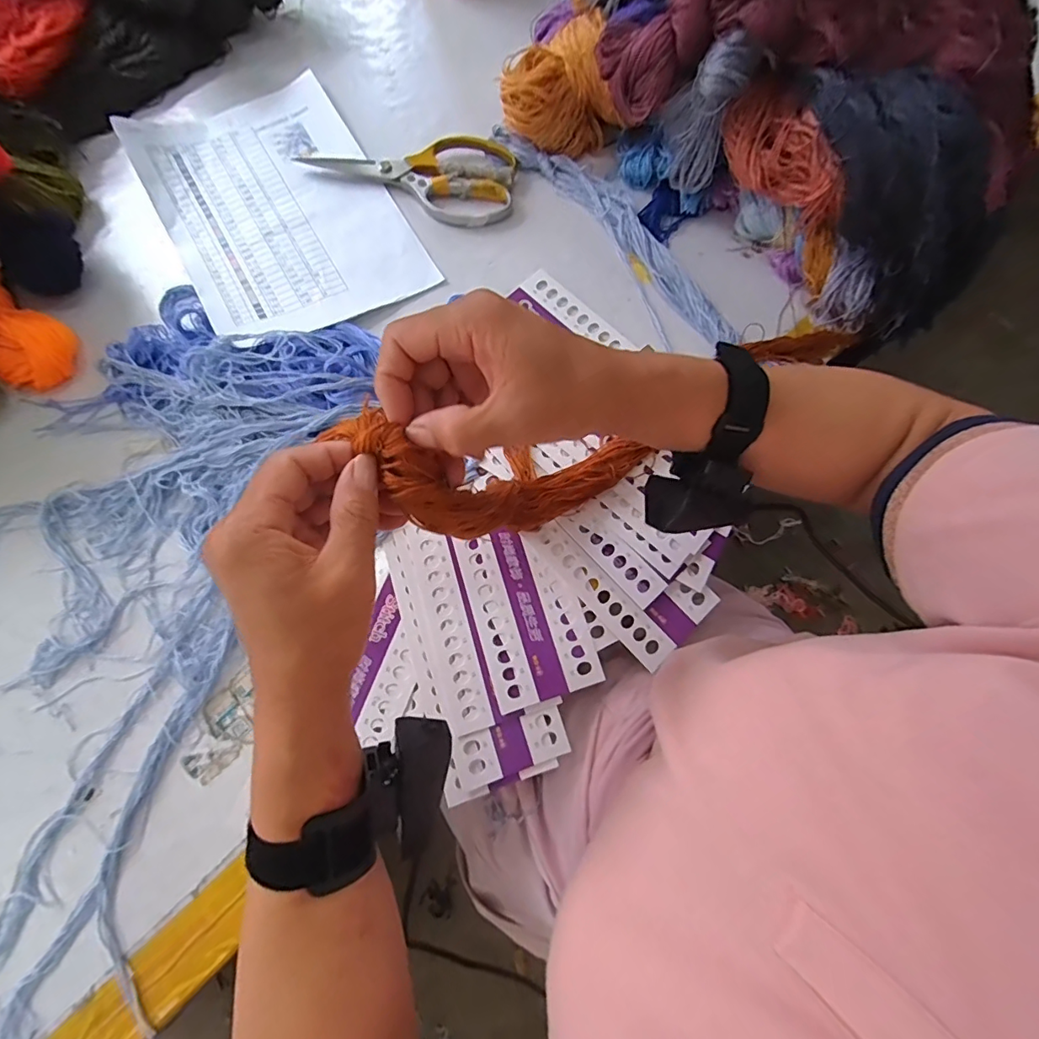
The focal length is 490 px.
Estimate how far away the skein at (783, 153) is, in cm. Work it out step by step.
Edge pixels: (752, 81), (834, 227)
True size across the line of sight ≈ 14.4 cm
Size in pixels = √((834 − 752)² + (227 − 81)²) = 167 px
Depth = focal length × true size / size in pixels = 490 × 14.4 / 167 = 42.3 cm
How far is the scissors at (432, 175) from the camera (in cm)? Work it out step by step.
Edge pixels: (294, 161), (517, 161)
True size across the line of sight ≈ 22.6 cm
Size in pixels = 517 − 294 = 223 px
Depth = focal length × true size / size in pixels = 490 × 22.6 / 223 = 49.7 cm
